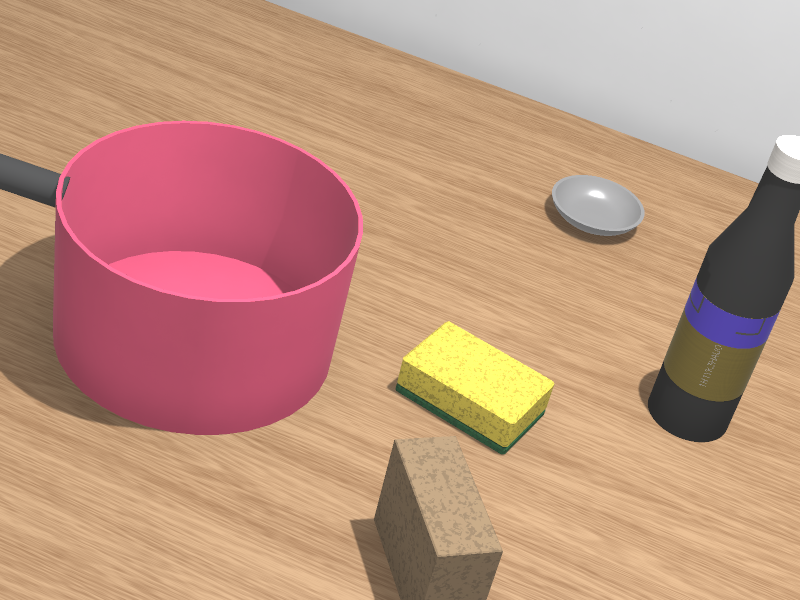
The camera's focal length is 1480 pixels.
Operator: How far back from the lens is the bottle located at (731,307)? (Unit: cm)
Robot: Approximately 98.1 centimetres.
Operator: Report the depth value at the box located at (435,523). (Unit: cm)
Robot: Maybe 84.3 centimetres.
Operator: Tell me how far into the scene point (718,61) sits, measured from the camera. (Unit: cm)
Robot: About 130.4 centimetres from the camera.
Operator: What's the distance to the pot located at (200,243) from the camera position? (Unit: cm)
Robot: 110.5 centimetres from the camera.
